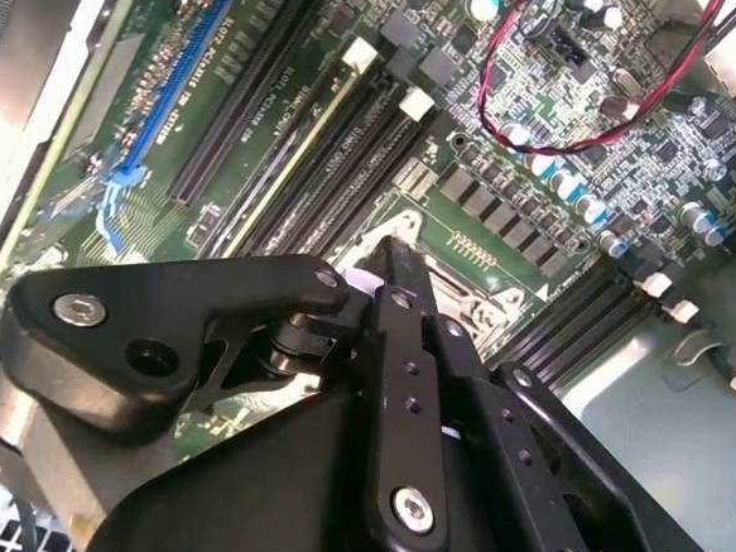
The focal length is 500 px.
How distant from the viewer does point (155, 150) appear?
160 mm

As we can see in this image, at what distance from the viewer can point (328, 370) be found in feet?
0.36

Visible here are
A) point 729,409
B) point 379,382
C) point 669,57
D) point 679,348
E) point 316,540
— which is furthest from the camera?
point 679,348

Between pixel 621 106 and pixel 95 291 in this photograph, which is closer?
pixel 95 291

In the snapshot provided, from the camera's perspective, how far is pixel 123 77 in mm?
98

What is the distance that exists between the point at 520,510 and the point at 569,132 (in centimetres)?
13.5

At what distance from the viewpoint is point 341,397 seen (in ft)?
0.28

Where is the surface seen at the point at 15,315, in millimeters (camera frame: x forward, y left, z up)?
(63, 44, -5)

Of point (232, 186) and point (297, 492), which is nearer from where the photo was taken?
point (297, 492)

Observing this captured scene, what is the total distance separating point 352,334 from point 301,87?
0.09 m

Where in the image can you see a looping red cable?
(486, 81)

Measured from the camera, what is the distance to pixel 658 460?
18.8 centimetres

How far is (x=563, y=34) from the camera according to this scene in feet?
0.46

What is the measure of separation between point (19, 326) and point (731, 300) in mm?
227

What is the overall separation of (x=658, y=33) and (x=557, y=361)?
5.17 inches

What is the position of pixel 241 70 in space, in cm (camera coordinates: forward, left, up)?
(14.9, 3.7, 6.1)

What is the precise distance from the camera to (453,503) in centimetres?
7.3

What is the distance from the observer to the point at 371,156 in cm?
16.4
